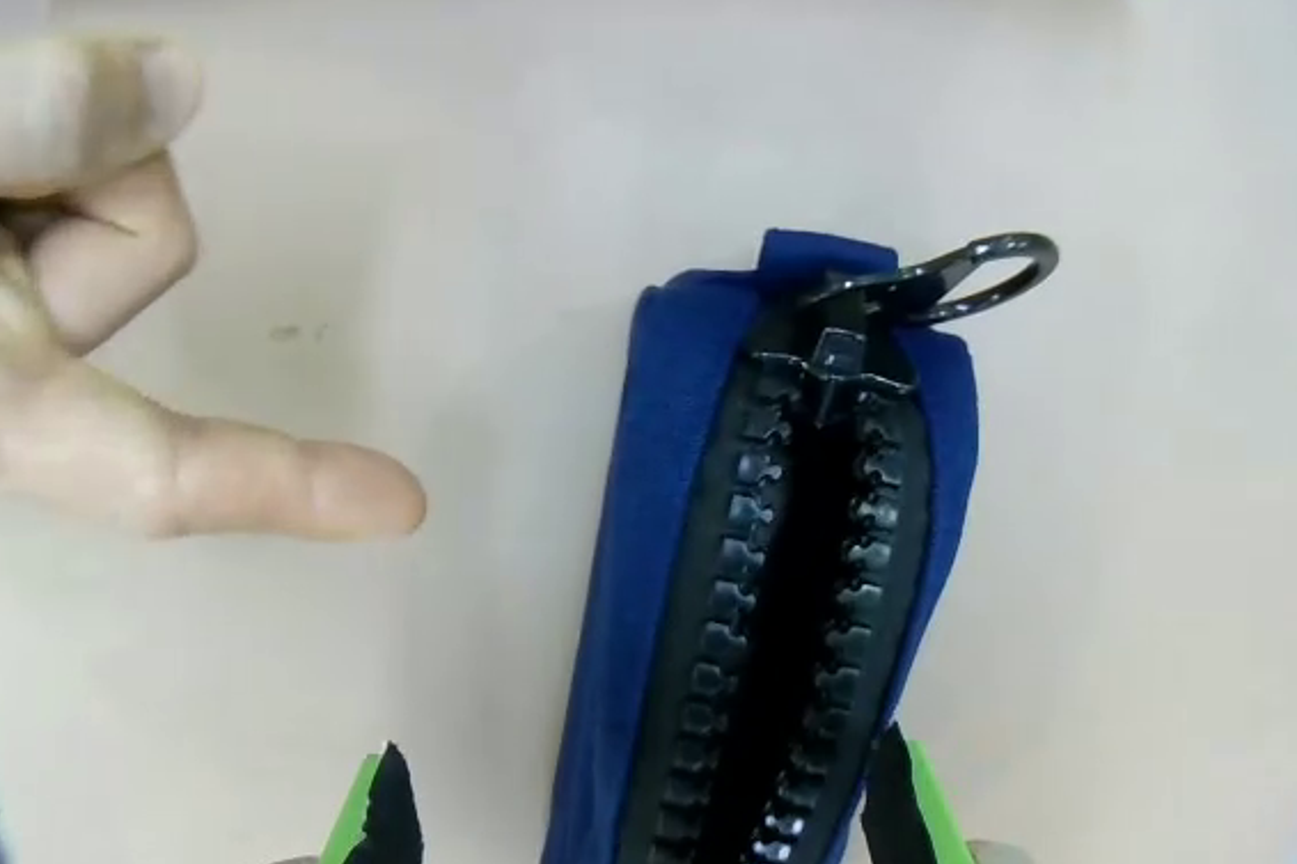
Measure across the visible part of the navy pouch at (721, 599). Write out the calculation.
True size: about 6.4 cm
Edge pixels: (596, 557), (908, 663)
Size in pixels = sqrt((908 - 596)^2 + (663 - 557)^2) = 330 px
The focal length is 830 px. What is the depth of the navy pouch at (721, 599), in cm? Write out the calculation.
Distance from the camera = focal length * true size / size in pixels = 830 * 6.4 / 330 = 16.1 cm
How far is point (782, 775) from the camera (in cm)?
15.4
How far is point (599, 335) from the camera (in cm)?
23.5
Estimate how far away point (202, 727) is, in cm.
27.8
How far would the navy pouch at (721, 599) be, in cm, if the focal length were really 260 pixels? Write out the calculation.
Distance from the camera = focal length * true size / size in pixels = 260 * 6.4 / 330 = 5.0 cm
